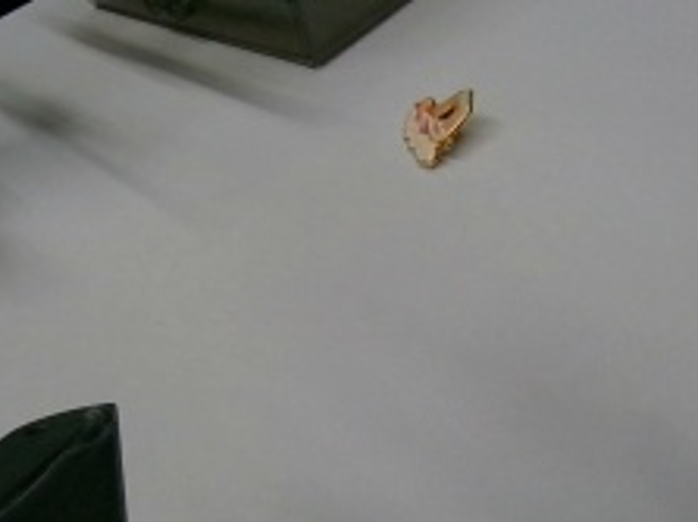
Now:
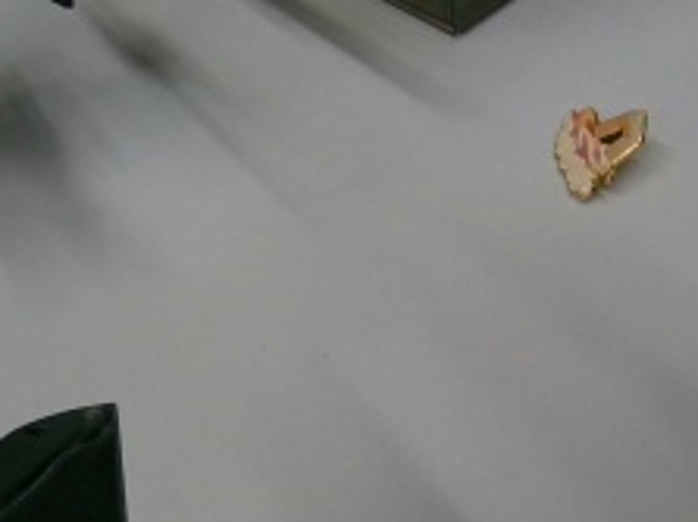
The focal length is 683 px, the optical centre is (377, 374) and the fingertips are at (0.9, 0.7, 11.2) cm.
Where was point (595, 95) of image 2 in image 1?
[434, 90]
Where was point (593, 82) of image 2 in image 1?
[433, 82]
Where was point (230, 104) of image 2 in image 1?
[120, 145]
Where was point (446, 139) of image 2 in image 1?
[312, 143]
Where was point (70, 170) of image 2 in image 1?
out of view
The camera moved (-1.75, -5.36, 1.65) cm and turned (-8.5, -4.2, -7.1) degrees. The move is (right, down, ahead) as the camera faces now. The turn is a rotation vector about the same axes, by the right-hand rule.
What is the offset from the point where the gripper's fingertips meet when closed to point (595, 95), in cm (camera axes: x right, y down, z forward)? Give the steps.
Match in image 1: (434, 90)
Lens distortion: small
With the camera's turn undone = (434, 90) rotated by (8.5, 4.2, 7.1) degrees = (536, -28)
Disparity in y = -28 - 95 = -123 px
Pixels from centre = -28 - 374 = -402 px
Depth = (focal length * move down - pixels from centre * move ahead) / disparity = (683 * (-5.36) - (-402) * 1.65) / (-123) = (-3660.88 - (-663.3)) / (-123) = -2997.58 / (-123) = 24.4 cm
Right of the camera = (x - centre x) * depth / focal length = (595 - 377) * 24.4 / 683 = 7.8 cm
Down from the camera = (y - centre y) * depth / focal length = (95 - 374) * 24.4 / 683 = -10.0 cm
From the fingertips = (right, down, depth) - fingertips = (7.8, -10.0, 24.4) - (0.9, 0.7, 11.2) = (6.9, -10.7, 13.2) cm
Would the fingertips close on that exact spot? no
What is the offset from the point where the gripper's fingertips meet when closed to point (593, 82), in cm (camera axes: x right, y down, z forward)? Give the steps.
Match in image 1: (433, 82)
Lens distortion: small
With the camera's turn undone = (433, 82) rotated by (8.5, 4.2, 7.1) degrees = (536, -37)
Disparity in y = -37 - 82 = -119 px
Pixels from centre = -37 - 374 = -411 px
Depth = (focal length * move down - pixels from centre * move ahead) / disparity = (683 * (-5.36) - (-411) * 1.65) / (-119) = (-3660.88 - (-678.15)) / (-119) = -2982.73 / (-119) = 25.1 cm
Right of the camera = (x - centre x) * depth / focal length = (593 - 377) * 25.1 / 683 = 7.9 cm
Down from the camera = (y - centre y) * depth / focal length = (82 - 374) * 25.1 / 683 = -10.7 cm
From the fingertips = (right, down, depth) - fingertips = (7.9, -10.7, 25.1) - (0.9, 0.7, 11.2) = (7.0, -11.4, 13.9) cm
Would the fingertips close on that exact spot? no
